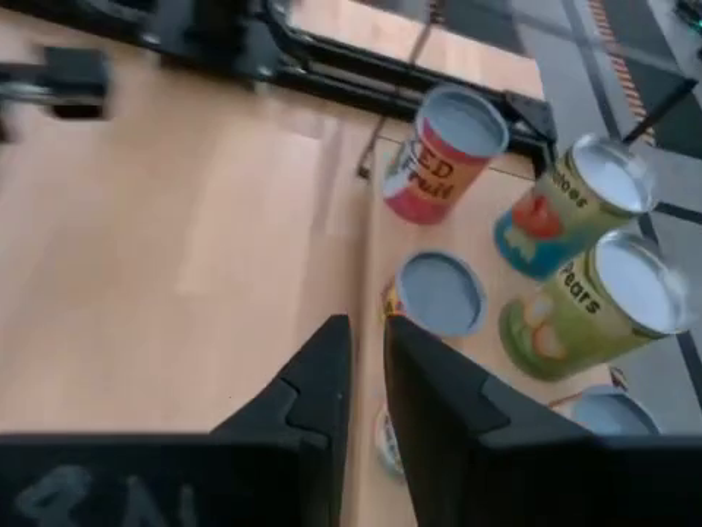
What is the projected distance from the fingertips to the red-labelled can at <443, 154> along the approach direction in centimetres? Answer: 23.0 cm
How far should the fingers shift up or down, in the wrist frame, to be in line with the red-labelled can at <443, 154> in centimetres? Answer: 1.3 cm up
Could you tell me how far to the left or right the red-labelled can at <443, 154> is from the fingers in centimetres? Answer: 6.9 cm right
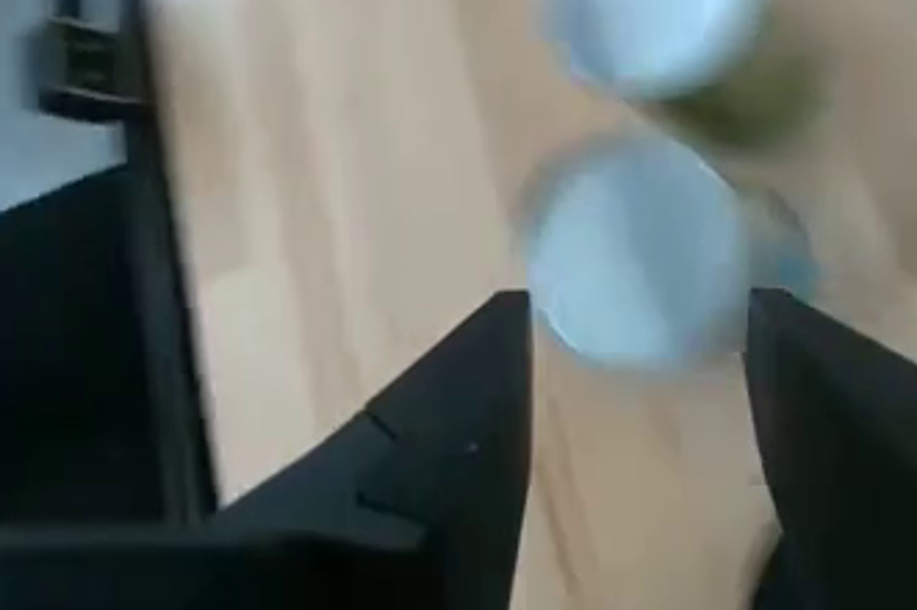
What is the projected distance from the fingertips to the blue-labelled can at <635, 250> along the approach direction in centimetres? Answer: 13.4 cm
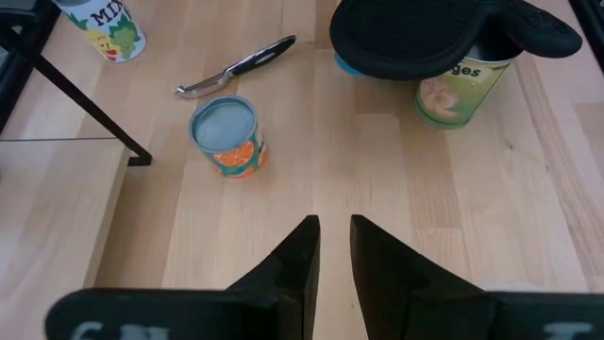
What is the projected distance from the fingertips to the green-labelled can at <451, 92> along the approach direction in centimetres? Answer: 19.5 cm
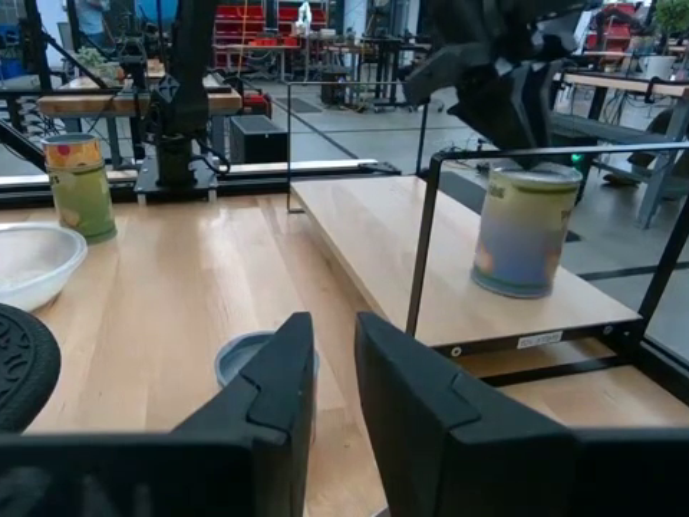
What is the projected distance from the fingertips to the can at <524, 227> along the approach direction in centimetres? Answer: 24.9 cm
